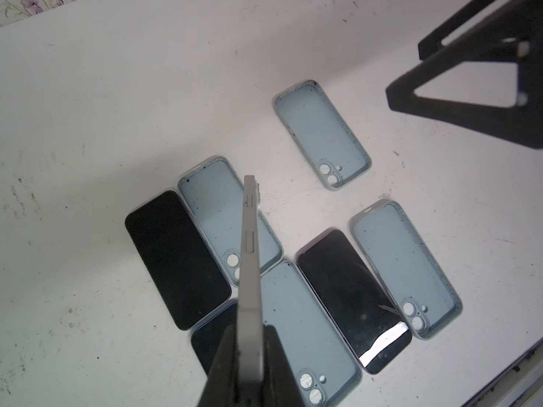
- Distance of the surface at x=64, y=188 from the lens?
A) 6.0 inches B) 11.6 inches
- B
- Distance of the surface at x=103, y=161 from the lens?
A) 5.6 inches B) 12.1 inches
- B
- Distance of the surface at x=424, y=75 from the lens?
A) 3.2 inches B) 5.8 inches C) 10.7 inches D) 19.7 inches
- B
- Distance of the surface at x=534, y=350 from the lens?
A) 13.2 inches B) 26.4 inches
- A
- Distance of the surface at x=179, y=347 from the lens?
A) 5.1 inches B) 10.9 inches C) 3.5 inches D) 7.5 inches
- B
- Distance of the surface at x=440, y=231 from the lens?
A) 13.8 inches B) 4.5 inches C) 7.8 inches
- A
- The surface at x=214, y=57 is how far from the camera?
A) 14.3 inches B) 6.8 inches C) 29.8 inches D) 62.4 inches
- A
